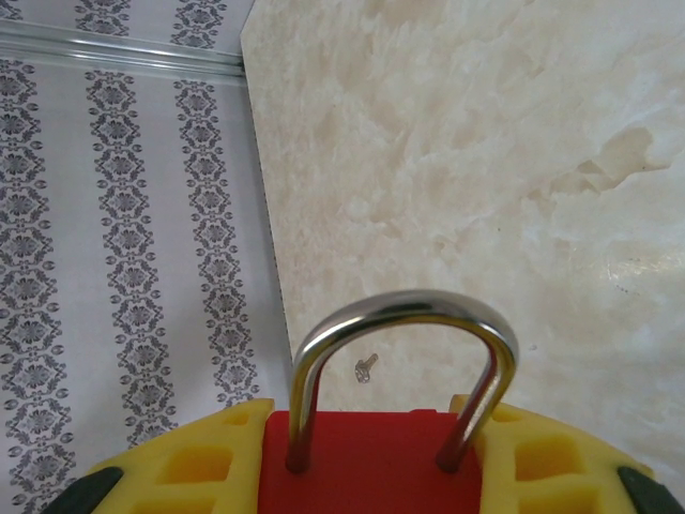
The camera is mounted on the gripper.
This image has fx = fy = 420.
(1) What's the depth to point (x=137, y=243)?
Solution: Maybe 25.8 inches.
(2) the camera and point (x=518, y=413) less than 6 inches apart? Answer yes or no.
Solution: yes
(3) What is the direct line distance between point (x=489, y=396) and point (x=90, y=311)?
Solution: Looks like 26.5 inches.
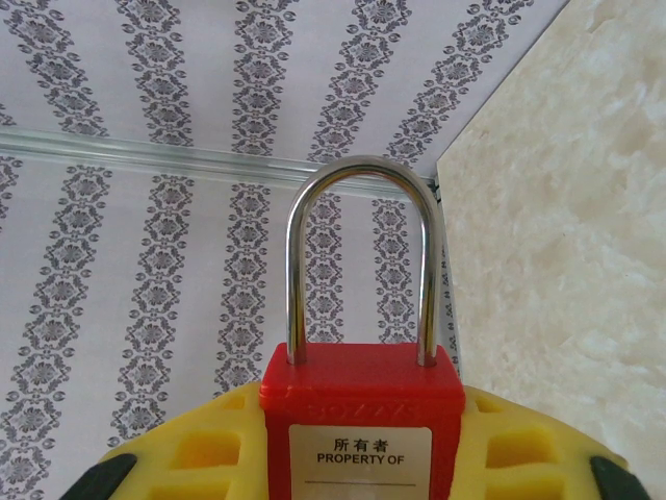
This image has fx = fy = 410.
(4) What's the depth to point (x=22, y=186)?
Solution: Maybe 25.6 inches.
(5) the camera and point (x=643, y=94) less than 9.6 inches apart? Answer yes or no.
Solution: no
(6) What is the direct line distance between point (x=643, y=94) and point (x=46, y=459)?
Solution: Looks like 31.5 inches.
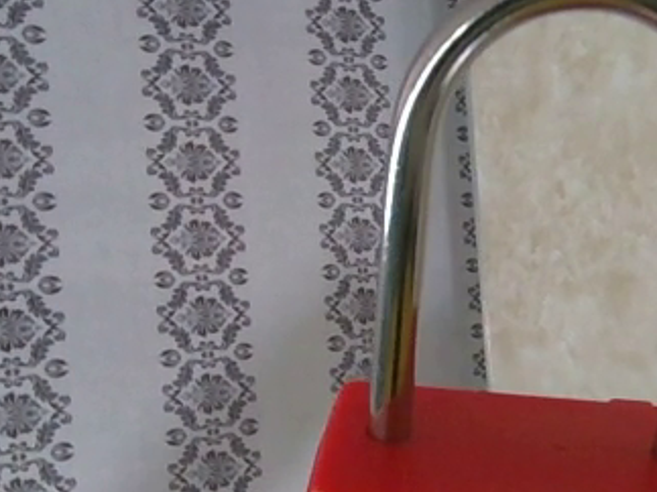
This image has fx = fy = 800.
(7) What's the depth to point (x=100, y=476)?
Solution: Maybe 23.7 inches.
(8) the camera and point (x=76, y=15) less than 9.9 inches apart? Answer yes or no.
Solution: no
(9) What is the direct line distance between point (x=222, y=269) and point (x=562, y=387)?
Solution: Looks like 11.0 inches.
